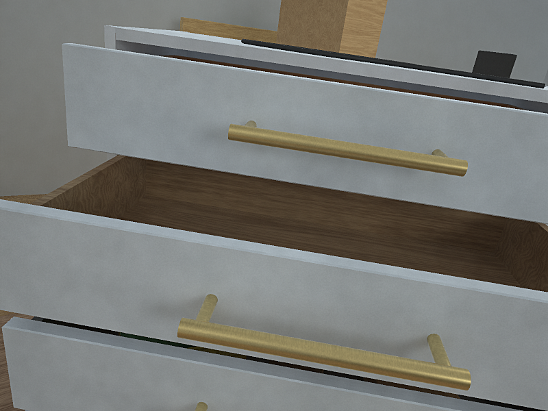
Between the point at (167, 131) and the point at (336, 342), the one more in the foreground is the point at (336, 342).
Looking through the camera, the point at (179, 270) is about 25.0 centimeters away.
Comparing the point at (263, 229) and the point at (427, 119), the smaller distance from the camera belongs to the point at (427, 119).
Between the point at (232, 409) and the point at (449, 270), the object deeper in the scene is the point at (449, 270).
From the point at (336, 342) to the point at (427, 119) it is 16.5 centimeters.
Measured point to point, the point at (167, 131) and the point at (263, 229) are 16.8 centimeters apart.
